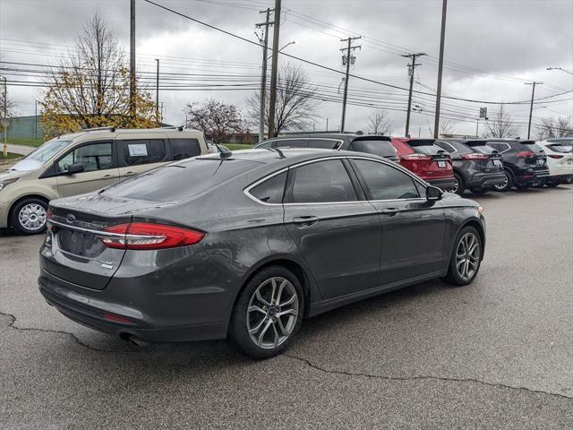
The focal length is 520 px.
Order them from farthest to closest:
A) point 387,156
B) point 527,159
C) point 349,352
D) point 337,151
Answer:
point 527,159 → point 387,156 → point 337,151 → point 349,352

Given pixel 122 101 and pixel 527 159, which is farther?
pixel 122 101

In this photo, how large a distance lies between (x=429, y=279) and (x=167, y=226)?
2948 mm

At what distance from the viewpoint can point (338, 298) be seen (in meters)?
4.28

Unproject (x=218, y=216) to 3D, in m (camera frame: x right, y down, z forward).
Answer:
(-0.46, 0.01, 3.55)

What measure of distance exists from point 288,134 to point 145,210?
9817 millimetres

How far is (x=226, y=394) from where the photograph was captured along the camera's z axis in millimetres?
3283

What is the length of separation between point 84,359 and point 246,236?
59.5 inches

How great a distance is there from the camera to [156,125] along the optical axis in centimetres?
2167

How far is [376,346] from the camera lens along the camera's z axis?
4.04 m

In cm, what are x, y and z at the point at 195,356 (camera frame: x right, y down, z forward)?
(-68, 105, 389)

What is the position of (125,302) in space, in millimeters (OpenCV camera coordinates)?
(-1002, 544, 3260)

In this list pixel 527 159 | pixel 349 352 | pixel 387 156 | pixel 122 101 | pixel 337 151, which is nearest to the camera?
pixel 349 352

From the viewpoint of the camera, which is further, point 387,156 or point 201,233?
point 387,156

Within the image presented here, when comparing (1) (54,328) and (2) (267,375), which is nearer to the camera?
(2) (267,375)

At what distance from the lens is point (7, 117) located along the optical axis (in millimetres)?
41406

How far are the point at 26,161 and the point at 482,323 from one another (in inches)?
329

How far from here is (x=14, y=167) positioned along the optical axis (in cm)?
930

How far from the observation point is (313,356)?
12.7ft

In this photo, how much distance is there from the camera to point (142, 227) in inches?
130

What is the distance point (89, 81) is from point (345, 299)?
1879 cm

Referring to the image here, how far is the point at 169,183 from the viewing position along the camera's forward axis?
4141mm

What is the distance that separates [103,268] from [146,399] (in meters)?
0.87
